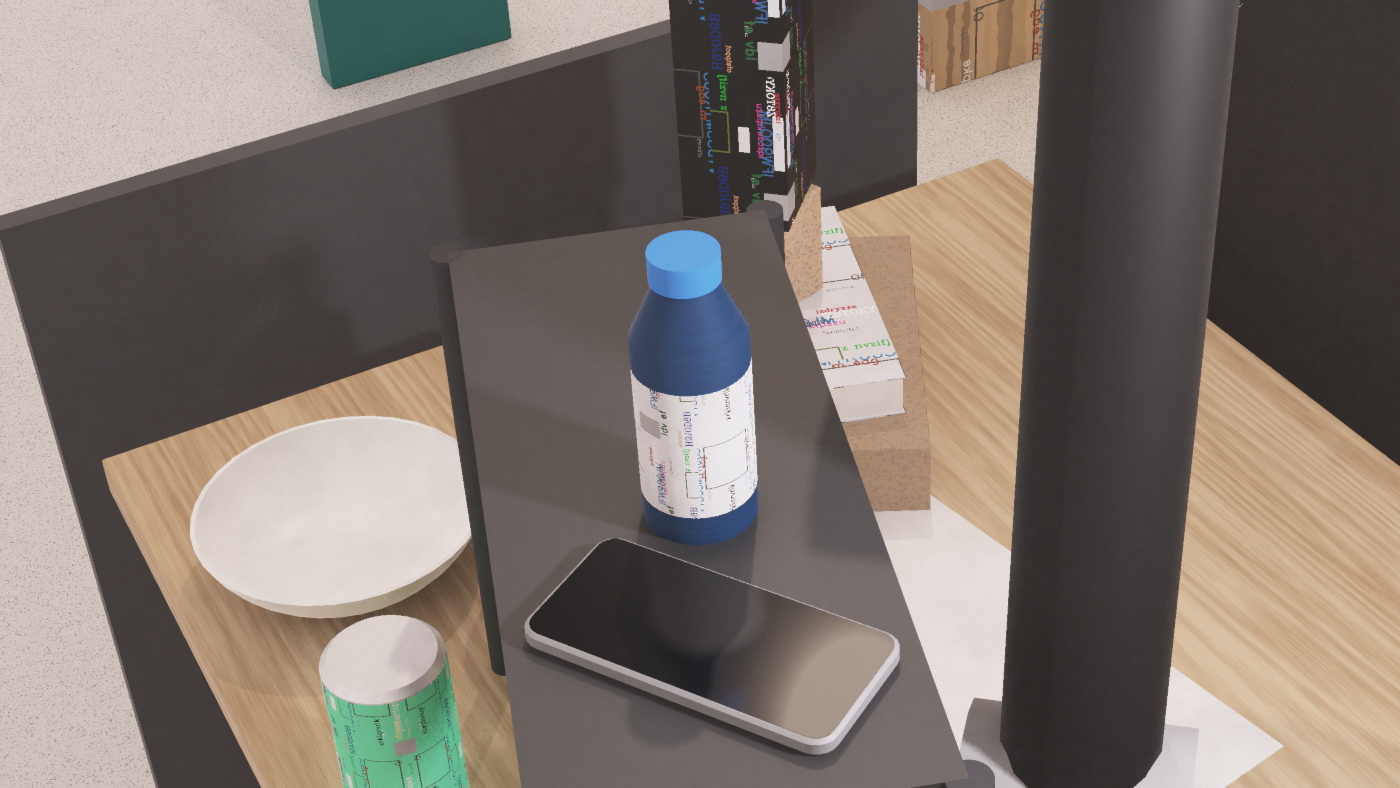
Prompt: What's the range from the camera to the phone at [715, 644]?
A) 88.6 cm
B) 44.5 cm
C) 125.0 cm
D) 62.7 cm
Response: A

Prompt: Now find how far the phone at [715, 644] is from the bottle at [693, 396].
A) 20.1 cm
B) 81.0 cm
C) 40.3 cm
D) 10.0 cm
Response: D

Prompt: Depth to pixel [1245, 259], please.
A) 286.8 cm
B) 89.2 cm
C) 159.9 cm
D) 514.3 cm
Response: C

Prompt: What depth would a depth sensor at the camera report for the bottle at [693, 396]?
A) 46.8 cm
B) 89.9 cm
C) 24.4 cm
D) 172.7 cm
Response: B

